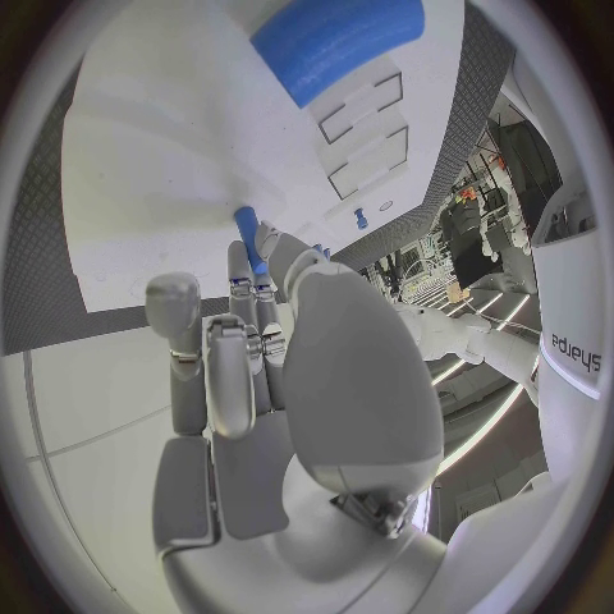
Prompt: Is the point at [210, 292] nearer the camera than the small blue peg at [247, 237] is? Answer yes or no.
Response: No

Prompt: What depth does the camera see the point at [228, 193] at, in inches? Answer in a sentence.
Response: Measured from the camera, the point at [228, 193] is 4.4 inches away.

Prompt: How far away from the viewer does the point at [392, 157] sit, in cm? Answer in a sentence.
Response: From the viewpoint of this photo, the point at [392, 157] is 10.8 centimetres away.

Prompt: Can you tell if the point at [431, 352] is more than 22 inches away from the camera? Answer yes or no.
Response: No

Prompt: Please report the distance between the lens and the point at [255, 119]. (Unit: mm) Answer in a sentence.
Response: Along the camera's viewing axis, the point at [255, 119] is 72 millimetres out.

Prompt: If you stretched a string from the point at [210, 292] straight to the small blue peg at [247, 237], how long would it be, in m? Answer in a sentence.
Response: The direct distance between the point at [210, 292] and the small blue peg at [247, 237] works out to 0.181 metres.

